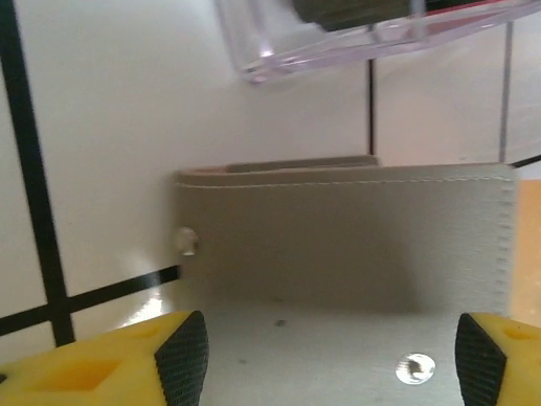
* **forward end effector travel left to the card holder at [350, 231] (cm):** 1.3
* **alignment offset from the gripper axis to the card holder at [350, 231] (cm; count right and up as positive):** (0.4, 1.8)
